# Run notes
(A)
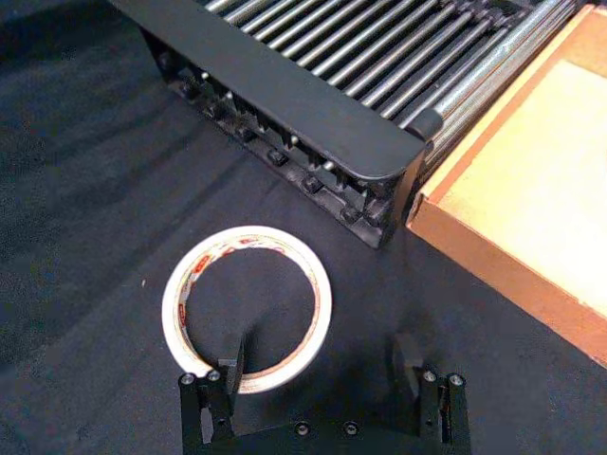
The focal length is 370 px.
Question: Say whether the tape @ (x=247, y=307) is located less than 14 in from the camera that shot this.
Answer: yes

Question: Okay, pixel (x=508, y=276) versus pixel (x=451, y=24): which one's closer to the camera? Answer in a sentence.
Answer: Between pixel (x=508, y=276) and pixel (x=451, y=24), the one that comes first in depth is pixel (x=508, y=276).

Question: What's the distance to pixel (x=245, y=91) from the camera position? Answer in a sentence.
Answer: Pixel (x=245, y=91) lies at roughly 6.7 in from the camera.

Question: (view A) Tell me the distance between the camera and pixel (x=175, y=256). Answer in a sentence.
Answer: Seen from the camera, pixel (x=175, y=256) lies at a depth of 9.0 in.

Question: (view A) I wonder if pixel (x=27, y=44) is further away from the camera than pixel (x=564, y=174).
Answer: yes

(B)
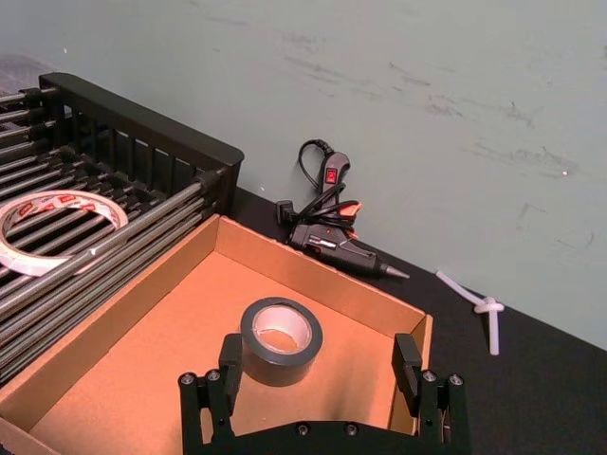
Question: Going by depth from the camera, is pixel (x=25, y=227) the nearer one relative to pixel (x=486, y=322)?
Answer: yes

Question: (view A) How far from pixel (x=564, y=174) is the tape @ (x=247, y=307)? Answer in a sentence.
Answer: The vector from the tape @ (x=247, y=307) to pixel (x=564, y=174) has a length of 8.5 in.

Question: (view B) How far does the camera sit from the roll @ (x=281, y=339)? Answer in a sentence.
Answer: The camera depth at the roll @ (x=281, y=339) is 11.3 in.

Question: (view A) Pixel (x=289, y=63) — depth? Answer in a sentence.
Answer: From the lens, pixel (x=289, y=63) is about 6.9 in away.

